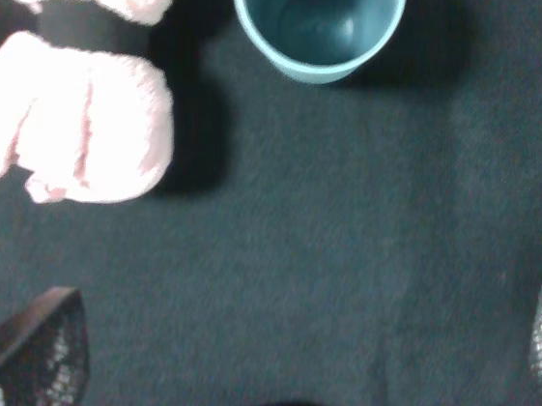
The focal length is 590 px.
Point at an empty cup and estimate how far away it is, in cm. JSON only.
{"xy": [319, 6], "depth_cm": 35.7}
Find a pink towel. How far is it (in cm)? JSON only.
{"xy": [73, 89], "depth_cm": 29.3}
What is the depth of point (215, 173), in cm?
36.8
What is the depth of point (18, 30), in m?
0.36
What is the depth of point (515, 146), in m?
0.36
